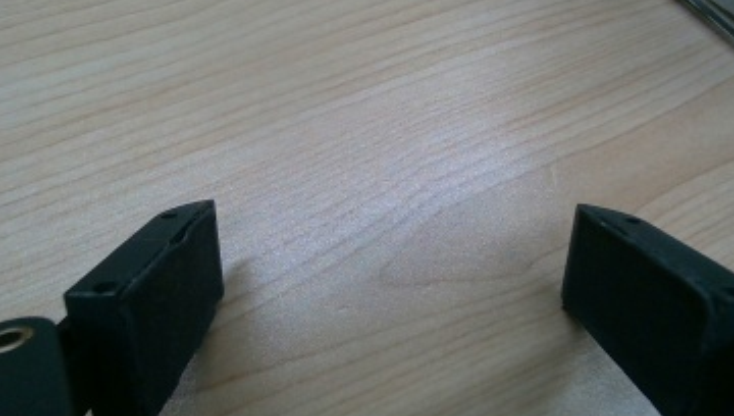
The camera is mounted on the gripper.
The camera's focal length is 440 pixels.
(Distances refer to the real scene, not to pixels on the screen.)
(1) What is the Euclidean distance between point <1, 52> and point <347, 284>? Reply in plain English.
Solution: The distance of point <1, 52> from point <347, 284> is about 5 inches.
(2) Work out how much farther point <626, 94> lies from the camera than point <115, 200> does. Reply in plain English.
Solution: Along the optical axis, point <626, 94> is offset behind point <115, 200> by 1 inch.
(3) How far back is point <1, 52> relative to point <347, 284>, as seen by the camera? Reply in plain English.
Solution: Relative to the camera, point <1, 52> is deeper than point <347, 284> by 1 inch.
